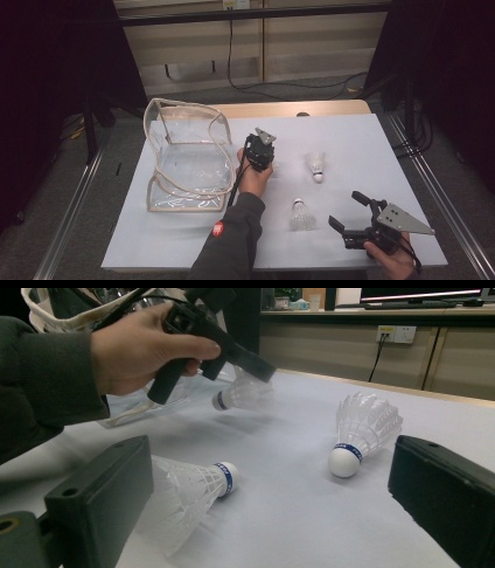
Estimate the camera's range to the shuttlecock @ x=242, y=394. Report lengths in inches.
12.3
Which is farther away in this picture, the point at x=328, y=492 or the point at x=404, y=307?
point at x=404, y=307
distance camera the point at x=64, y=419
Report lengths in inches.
8.9
